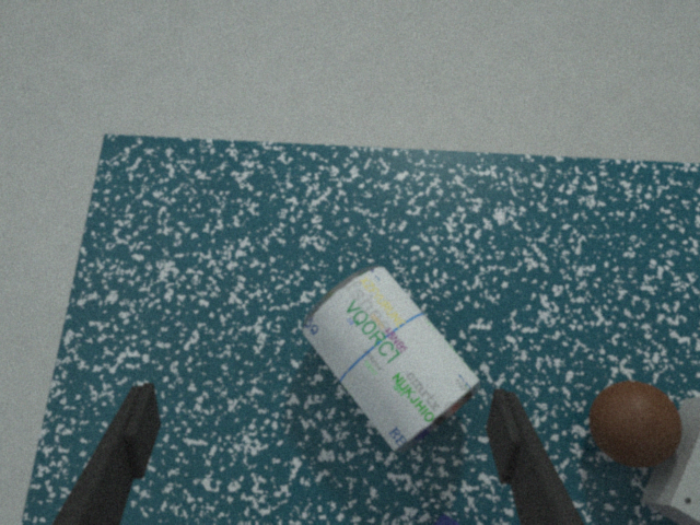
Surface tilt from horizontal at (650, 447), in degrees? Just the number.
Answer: 36
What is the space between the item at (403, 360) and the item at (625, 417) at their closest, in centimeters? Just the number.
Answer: 7.8
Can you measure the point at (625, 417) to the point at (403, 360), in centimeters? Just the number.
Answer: 14.8
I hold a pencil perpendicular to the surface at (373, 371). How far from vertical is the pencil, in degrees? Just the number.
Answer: 30
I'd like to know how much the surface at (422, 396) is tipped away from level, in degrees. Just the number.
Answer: 7
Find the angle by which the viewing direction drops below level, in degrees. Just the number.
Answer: 72
